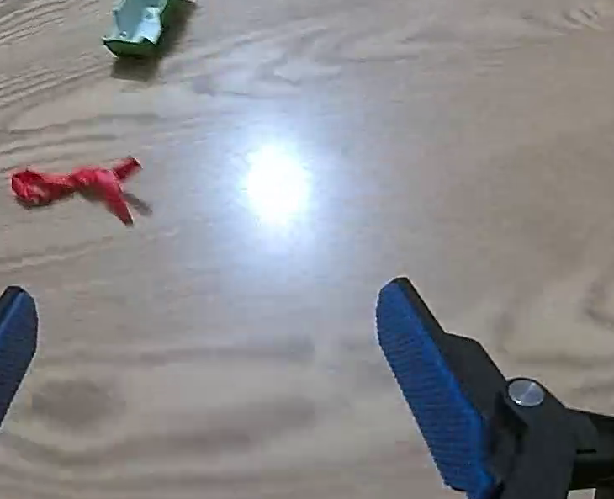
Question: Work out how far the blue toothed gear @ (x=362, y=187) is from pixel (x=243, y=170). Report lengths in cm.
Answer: This photo doesn't show any blue toothed gear.

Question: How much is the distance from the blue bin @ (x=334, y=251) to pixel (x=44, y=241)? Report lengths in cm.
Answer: This photo doesn't show any blue bin.

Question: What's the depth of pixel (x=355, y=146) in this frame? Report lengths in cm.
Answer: Around 25.8cm.

